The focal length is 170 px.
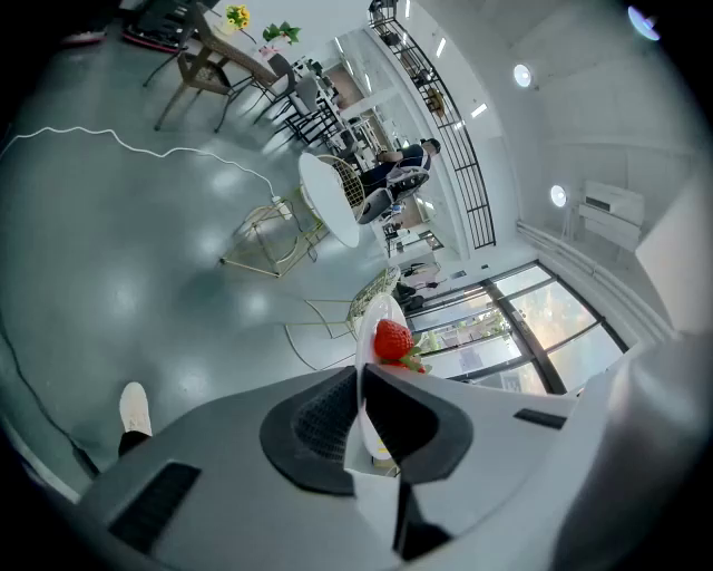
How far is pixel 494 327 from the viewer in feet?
10.501

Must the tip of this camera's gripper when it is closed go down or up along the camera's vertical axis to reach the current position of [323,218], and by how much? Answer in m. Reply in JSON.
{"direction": "up", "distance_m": 0.289}

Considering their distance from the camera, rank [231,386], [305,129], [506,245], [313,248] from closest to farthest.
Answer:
[231,386] → [313,248] → [305,129] → [506,245]

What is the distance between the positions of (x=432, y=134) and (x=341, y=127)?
266.7 centimetres

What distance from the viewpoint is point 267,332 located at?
92.9 cm

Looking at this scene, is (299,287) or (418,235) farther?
(418,235)

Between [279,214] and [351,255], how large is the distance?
59.52 inches

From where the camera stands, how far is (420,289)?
15.102 ft

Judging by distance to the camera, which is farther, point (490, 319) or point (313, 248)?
point (490, 319)

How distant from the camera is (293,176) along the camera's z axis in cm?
175.7

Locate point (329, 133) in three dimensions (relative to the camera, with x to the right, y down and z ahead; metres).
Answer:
(-0.605, -3.084, 2.746)

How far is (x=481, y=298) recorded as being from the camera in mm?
3552

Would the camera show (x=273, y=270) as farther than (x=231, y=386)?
Yes

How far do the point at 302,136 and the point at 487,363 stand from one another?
5.278 m

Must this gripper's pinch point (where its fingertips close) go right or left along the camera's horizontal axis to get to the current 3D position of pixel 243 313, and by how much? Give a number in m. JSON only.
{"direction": "left", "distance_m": 0.647}

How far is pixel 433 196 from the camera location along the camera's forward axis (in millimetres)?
4846

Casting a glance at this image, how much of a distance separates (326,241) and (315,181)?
4.907 feet

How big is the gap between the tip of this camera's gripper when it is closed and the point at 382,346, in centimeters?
2.0

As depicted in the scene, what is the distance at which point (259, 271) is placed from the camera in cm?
101.3

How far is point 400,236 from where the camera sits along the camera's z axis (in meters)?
6.208

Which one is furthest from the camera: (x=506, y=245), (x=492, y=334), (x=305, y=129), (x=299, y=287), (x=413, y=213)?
(x=413, y=213)

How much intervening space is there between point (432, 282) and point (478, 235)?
2313 millimetres

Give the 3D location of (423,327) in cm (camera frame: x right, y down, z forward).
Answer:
(167.3, 111.0, 412.7)

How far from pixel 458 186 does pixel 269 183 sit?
4899 millimetres

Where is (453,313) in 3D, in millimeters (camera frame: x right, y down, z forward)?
(2331, 729, 3802)

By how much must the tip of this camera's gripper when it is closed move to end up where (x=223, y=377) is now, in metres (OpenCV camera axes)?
(-0.630, 0.375, 0.485)

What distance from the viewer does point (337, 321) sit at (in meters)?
1.696
